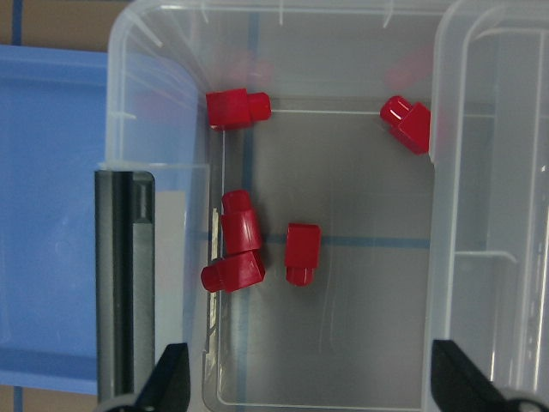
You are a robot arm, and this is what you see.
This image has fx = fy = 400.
Hit the box at (159, 39) from its left side, as seen in the image: would it move toward the picture's middle?
yes
If a marble started at the box at (159, 39) and rolled straight toward the right edge of the photo, would it cross the photo's centre line?
yes
If the gripper was sweeping leftward in the camera view to line up with the slanted blocks and stopped now, which describes its error, stopped short or overshot?
stopped short
